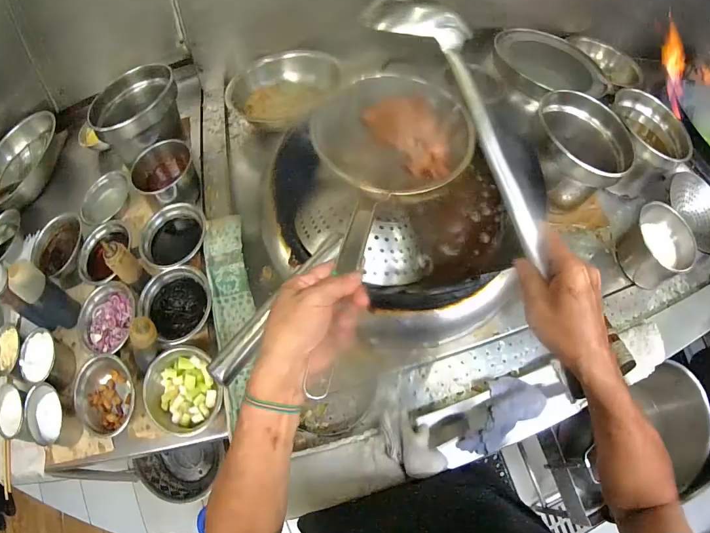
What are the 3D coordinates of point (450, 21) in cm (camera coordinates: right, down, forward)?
(9.3, -26.4, 36.8)

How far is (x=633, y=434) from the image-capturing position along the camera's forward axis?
298 millimetres

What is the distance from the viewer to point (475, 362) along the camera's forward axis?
66.6cm

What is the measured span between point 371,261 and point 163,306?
0.442m

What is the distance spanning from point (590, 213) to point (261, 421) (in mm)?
815

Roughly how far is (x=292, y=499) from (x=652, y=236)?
2.752 ft

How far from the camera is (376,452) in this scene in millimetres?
556

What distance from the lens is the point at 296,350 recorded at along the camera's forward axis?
0.337 meters

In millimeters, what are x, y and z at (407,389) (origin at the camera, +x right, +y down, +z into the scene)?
(84, 206, 651)

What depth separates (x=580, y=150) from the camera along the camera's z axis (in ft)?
2.564

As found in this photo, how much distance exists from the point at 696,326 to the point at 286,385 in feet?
2.888

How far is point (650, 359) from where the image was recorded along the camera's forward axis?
0.601m

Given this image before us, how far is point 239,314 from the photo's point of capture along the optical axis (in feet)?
2.270

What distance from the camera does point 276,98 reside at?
964 mm

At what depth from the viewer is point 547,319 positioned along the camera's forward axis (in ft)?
1.052

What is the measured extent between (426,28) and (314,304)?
0.984ft

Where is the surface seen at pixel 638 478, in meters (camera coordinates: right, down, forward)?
(0.275, 0.216, 0.290)
